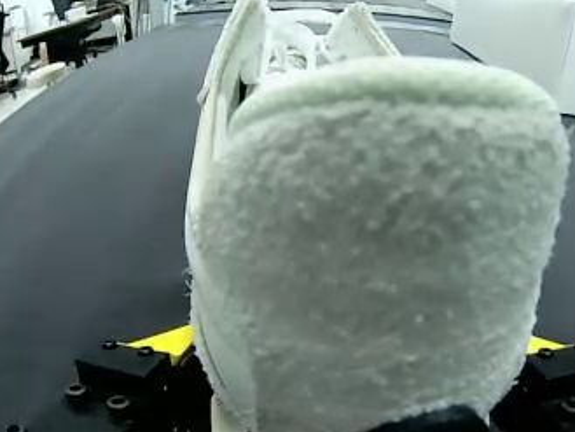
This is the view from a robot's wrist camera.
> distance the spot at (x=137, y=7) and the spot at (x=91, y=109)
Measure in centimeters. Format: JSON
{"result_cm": 187.1}
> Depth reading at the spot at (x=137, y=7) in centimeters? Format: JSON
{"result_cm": 173.7}
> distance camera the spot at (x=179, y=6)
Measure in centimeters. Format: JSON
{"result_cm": 219.1}
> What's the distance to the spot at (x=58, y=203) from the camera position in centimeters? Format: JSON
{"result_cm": 21.1}
